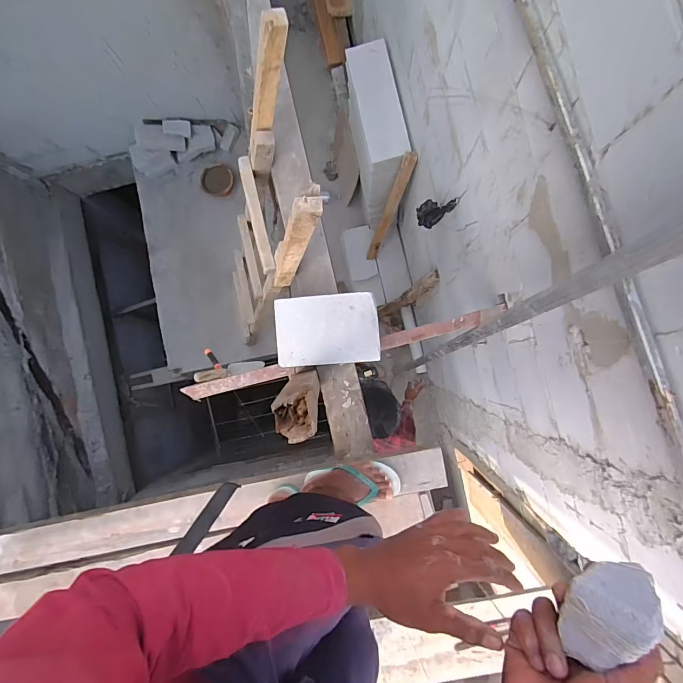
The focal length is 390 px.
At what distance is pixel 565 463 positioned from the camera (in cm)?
101.3

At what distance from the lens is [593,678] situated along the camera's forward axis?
0.985ft

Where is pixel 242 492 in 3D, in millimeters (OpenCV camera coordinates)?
(-290, 440, 1133)

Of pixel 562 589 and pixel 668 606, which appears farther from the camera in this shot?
pixel 668 606

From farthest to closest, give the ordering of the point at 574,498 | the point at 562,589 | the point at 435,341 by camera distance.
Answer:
1. the point at 435,341
2. the point at 574,498
3. the point at 562,589

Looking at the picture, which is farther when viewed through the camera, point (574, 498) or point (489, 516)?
point (489, 516)

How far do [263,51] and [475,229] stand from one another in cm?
81.2

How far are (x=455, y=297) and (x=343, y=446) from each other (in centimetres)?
89.8

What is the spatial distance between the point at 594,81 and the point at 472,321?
0.695 meters

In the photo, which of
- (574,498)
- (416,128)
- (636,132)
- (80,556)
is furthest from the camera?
(416,128)

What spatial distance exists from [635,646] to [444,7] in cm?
148.7

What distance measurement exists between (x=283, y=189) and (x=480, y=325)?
73.7cm

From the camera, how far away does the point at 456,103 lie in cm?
122.4

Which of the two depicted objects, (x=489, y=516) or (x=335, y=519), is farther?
(x=489, y=516)

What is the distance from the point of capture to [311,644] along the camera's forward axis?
19.58 inches

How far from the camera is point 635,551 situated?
79.4 centimetres

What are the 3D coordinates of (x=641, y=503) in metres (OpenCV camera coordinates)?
(0.572, 0.309, 0.740)

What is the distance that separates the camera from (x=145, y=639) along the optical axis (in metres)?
0.272

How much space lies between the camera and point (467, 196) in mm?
1308

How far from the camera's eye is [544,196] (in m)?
0.847

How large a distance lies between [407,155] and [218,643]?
76.61 inches

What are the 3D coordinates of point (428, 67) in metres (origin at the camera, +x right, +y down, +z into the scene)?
(0.315, -0.991, 1.407)

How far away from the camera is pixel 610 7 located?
0.565m
